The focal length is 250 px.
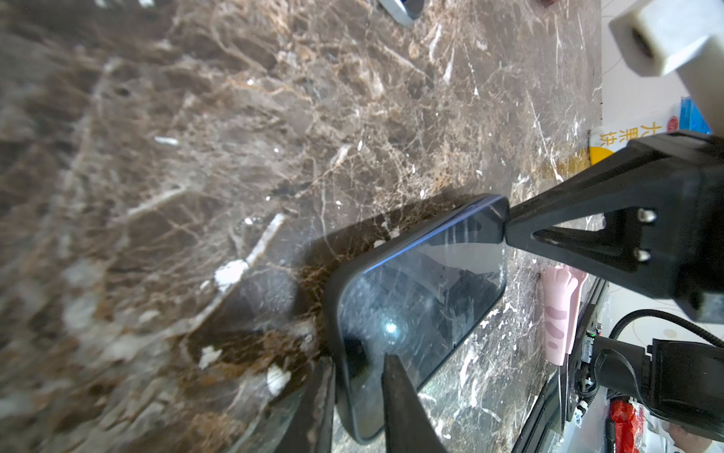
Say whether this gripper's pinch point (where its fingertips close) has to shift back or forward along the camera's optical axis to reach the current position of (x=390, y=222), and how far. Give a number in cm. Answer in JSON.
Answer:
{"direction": "forward", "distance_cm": 2.8}

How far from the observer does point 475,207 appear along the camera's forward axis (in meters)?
0.143

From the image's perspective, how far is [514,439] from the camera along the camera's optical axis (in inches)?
9.25

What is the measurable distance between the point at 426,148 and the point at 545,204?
0.086 metres

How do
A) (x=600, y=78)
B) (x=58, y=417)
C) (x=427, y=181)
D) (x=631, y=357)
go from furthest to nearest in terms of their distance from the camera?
(x=600, y=78)
(x=631, y=357)
(x=427, y=181)
(x=58, y=417)

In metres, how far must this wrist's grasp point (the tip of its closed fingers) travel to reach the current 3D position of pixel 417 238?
0.056

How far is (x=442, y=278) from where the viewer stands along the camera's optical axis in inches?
5.02

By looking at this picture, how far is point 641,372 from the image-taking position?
1.047ft

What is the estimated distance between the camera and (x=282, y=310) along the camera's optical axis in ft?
0.292

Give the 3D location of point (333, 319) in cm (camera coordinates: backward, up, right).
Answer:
(-8.6, -2.9, -0.8)

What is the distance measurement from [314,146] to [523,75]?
0.229m

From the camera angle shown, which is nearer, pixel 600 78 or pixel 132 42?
pixel 132 42

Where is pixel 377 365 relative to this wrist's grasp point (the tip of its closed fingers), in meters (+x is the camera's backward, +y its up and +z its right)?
(-0.007, -0.001, 0.008)

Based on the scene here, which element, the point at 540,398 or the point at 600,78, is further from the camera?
the point at 600,78

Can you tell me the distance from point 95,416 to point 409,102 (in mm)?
151

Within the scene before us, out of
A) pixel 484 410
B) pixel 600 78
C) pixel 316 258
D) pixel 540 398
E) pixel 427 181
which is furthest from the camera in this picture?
pixel 600 78

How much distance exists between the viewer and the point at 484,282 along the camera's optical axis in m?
0.162

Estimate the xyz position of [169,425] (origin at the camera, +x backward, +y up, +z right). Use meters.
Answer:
(-0.069, -0.051, -0.052)

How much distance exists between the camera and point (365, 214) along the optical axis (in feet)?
0.367

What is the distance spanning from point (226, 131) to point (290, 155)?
2.1cm

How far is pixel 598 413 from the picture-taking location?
509mm

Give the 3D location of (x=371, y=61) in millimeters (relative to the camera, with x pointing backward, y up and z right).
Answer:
(-112, 68, 5)

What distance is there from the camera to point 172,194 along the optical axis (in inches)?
2.69

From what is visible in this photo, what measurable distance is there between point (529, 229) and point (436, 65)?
4.30 inches

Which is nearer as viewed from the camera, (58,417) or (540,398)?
(58,417)

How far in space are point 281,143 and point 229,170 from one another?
0.019 m

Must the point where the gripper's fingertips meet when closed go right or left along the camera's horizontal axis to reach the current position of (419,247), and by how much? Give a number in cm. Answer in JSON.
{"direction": "right", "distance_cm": 2.8}
